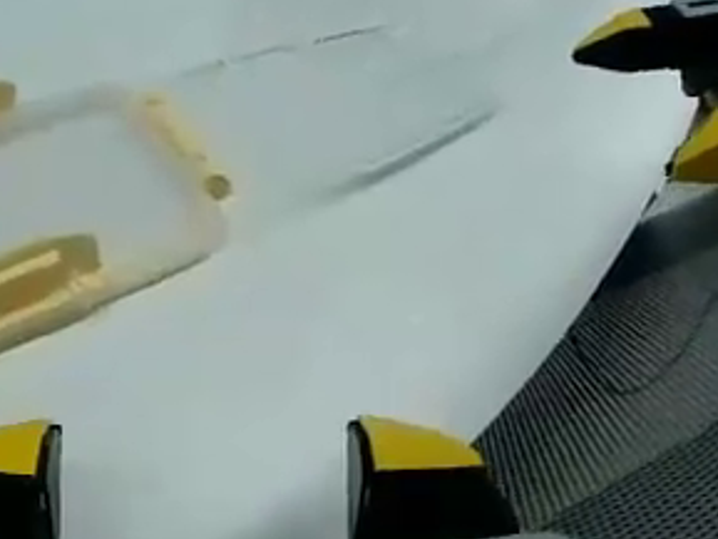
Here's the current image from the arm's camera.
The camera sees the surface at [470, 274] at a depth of twenty-four centimetres.
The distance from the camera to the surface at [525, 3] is fifty-three centimetres.
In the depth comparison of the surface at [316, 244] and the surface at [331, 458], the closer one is the surface at [331, 458].
